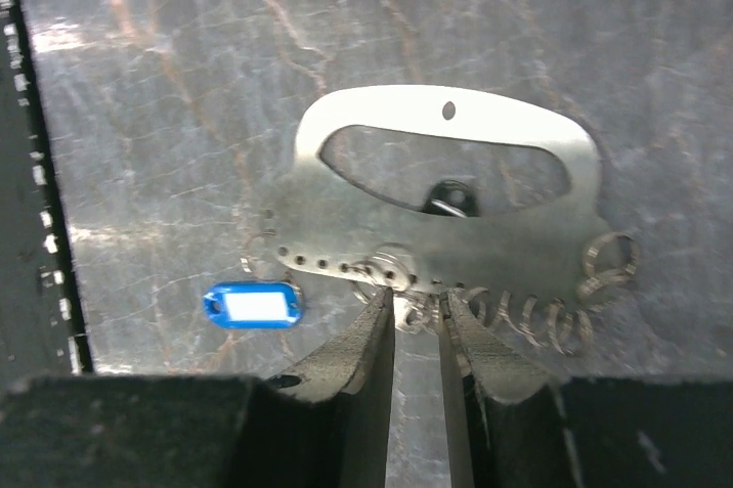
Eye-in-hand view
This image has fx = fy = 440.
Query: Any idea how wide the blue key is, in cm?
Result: 2.2 centimeters.
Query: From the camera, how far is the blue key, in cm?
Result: 20.4 centimeters.
